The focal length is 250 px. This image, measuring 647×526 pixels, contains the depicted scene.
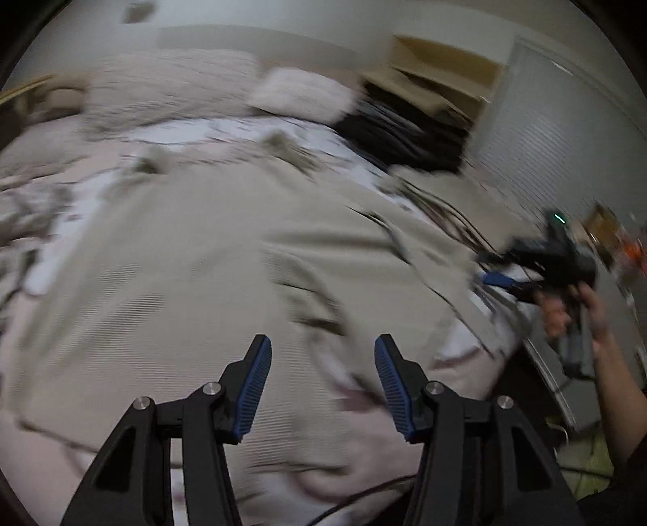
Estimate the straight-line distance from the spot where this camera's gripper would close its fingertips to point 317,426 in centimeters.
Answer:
8.3

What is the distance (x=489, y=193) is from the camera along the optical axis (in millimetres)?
737

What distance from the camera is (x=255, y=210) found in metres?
0.336

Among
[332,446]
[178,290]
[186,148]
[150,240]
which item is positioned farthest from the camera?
[186,148]

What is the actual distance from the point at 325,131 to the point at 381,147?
271 mm

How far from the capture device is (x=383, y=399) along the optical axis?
0.187m

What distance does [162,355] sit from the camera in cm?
17.1

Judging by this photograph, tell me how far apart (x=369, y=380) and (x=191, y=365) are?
0.149 metres

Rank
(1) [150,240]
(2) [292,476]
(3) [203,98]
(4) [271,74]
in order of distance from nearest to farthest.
(2) [292,476]
(1) [150,240]
(3) [203,98]
(4) [271,74]

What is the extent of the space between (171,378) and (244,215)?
0.232 metres

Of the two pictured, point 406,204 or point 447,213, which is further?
point 406,204

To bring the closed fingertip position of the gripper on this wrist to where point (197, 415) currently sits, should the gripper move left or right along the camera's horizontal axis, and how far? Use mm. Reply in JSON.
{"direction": "left", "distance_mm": 37}

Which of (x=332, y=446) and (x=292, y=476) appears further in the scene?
(x=332, y=446)

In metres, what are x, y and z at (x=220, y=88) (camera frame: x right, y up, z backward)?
(-0.344, 0.647, -0.617)

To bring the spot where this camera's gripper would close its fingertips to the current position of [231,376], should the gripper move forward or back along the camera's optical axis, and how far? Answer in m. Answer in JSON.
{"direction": "back", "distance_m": 0.047}

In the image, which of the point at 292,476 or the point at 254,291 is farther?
the point at 254,291

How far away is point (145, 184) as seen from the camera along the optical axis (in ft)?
1.079

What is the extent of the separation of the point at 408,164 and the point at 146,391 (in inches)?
23.16

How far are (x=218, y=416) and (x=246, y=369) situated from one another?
0.026m

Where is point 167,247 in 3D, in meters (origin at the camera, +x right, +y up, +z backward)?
(-0.182, 0.036, -0.255)

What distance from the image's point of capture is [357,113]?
57.5 centimetres

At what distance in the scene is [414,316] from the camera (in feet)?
0.852

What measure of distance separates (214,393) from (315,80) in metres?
0.991

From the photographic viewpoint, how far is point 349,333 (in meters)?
0.229

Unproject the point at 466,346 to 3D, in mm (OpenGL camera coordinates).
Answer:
(166, -79, -240)

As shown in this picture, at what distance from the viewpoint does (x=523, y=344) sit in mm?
272

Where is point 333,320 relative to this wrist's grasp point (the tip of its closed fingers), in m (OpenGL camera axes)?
(0.012, -0.007, -0.105)
